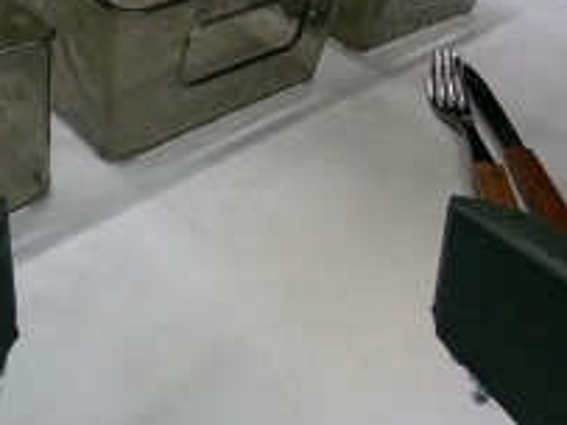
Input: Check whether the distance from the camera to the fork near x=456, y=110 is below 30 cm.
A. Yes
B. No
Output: B
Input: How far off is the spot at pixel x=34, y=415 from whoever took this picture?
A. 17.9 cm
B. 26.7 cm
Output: A
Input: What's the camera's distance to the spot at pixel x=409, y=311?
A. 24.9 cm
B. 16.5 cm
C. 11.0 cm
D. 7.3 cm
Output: A
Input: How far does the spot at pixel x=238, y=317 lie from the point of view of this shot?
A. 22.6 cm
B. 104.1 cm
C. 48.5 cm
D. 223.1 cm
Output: A
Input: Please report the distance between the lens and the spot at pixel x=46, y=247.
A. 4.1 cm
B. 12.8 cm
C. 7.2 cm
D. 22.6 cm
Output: D
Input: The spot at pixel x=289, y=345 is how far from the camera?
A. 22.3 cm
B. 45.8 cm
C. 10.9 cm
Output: A
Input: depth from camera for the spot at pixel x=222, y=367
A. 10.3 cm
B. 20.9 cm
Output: B
